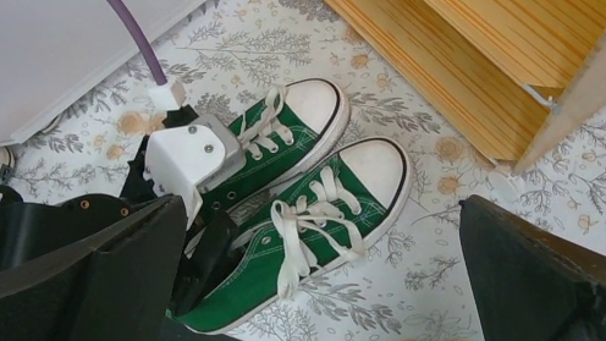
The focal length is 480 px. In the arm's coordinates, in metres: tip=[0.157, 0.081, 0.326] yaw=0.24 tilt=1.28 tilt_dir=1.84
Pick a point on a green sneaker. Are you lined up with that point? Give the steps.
Green sneaker: at (339, 209)
Where the gripper would land if lowered vertically: (369, 305)
Error right in the picture ≈ -0.022 m
Error up in the picture ≈ 0.079 m
Picture right, in the arm's axes = (cos(yaw), sin(yaw)) = (cos(0.24), sin(0.24)) = (0.971, 0.238)
Picture up, in the arm's axes = (-sin(yaw), cos(yaw)) = (-0.238, 0.971)
Move = error right × picture right + error up × picture up = -0.022 × (0.971, 0.238) + 0.079 × (-0.238, 0.971) = (-0.040, 0.071) m
New position = tip + move = (0.157, 0.081) + (-0.040, 0.071) = (0.117, 0.152) m
Distance to move = √((-0.040)² + 0.071²) = 0.081 m
Lined up (within 0.02 m)? 0.081 ≥ 0.02, so no
